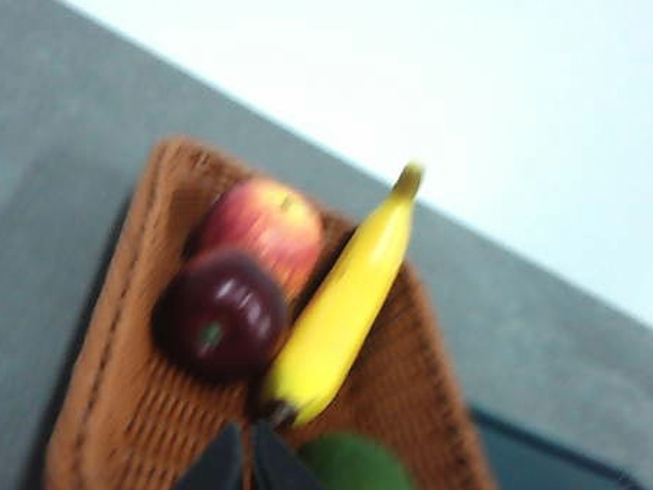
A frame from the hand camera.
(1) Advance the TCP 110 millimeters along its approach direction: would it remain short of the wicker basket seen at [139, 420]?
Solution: Yes
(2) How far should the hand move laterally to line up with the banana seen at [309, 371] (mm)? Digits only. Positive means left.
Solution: -29
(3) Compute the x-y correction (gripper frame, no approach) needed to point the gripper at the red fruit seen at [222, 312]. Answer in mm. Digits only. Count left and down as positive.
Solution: (13, 48)
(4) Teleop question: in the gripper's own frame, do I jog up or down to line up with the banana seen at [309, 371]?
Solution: down
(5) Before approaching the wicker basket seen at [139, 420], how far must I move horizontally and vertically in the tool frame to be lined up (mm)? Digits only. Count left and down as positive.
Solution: (49, 88)
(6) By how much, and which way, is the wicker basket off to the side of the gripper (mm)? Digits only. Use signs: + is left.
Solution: 49
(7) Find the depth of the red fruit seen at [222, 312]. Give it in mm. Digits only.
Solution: 307
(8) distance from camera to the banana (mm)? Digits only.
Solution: 318
